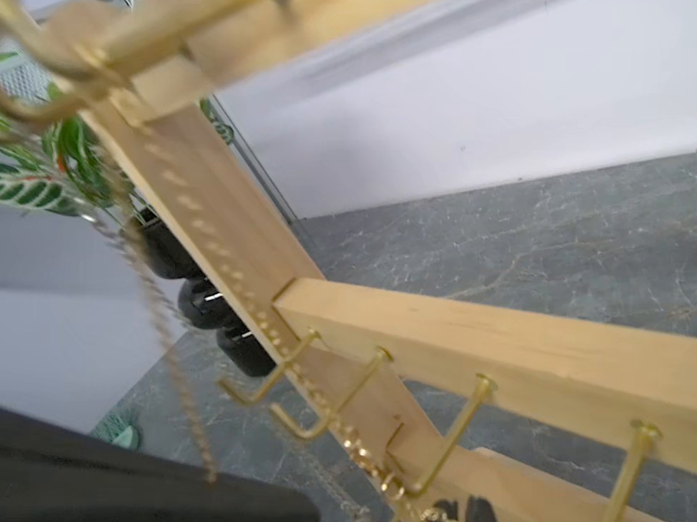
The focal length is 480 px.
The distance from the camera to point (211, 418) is 52.4cm.
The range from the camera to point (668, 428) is 7.3cm.
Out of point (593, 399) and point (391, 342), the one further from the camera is point (391, 342).
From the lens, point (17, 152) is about 43.7cm away.
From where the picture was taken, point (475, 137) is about 57.5cm away.
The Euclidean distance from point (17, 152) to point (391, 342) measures 41.3cm.
